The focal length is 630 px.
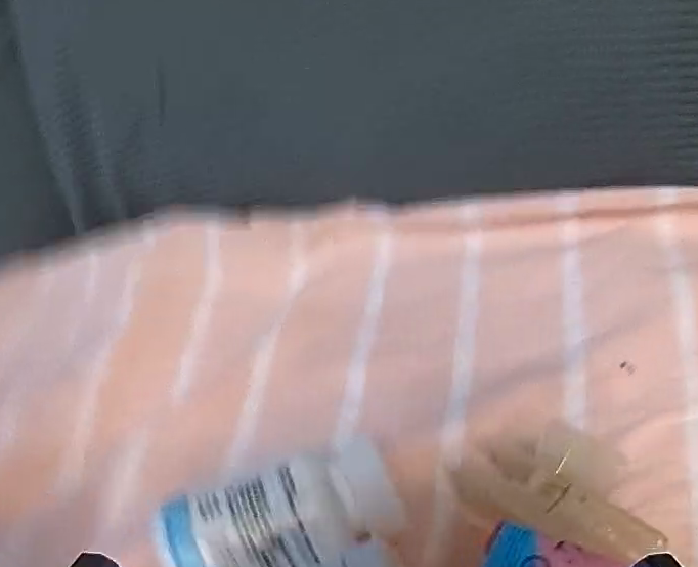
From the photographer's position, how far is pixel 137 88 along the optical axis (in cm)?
36.8

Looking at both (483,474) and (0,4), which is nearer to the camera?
(483,474)

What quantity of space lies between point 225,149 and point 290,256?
77 millimetres

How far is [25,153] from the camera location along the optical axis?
0.432 meters

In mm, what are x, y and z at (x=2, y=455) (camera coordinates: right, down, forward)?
(-197, 90, 308)

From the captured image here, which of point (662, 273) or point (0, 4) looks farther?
point (0, 4)

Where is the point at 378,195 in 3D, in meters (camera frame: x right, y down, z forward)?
(0.017, -0.051, 0.366)

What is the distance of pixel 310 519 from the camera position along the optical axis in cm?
21.1

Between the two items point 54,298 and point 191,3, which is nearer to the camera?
point 191,3

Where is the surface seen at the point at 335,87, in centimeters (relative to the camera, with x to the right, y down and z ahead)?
(-0.8, -10.8, 33.4)

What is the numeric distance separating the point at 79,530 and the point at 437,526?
0.568ft

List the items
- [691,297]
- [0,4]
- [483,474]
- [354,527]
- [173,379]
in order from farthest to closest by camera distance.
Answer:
1. [0,4]
2. [173,379]
3. [691,297]
4. [483,474]
5. [354,527]

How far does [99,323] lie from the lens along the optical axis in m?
0.370

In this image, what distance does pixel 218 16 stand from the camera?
0.332 metres

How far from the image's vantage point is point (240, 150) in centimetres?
37.1

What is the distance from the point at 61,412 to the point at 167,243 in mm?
126

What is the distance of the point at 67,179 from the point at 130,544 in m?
0.279

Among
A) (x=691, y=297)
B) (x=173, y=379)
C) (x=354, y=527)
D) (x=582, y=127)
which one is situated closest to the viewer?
(x=354, y=527)

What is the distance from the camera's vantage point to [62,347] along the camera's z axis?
368mm

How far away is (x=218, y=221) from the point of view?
0.386 metres

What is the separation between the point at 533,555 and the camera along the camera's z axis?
17.1 centimetres

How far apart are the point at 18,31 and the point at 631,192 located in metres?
0.424

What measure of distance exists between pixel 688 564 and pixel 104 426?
290 millimetres
